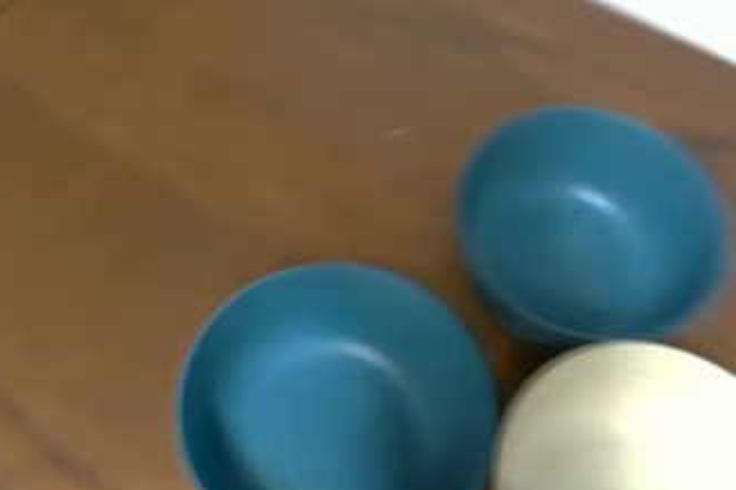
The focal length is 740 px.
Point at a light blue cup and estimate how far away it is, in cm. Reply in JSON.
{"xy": [335, 394], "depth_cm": 45.1}
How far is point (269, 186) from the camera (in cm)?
51.8
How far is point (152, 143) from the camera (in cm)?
53.1
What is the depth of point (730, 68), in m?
0.58
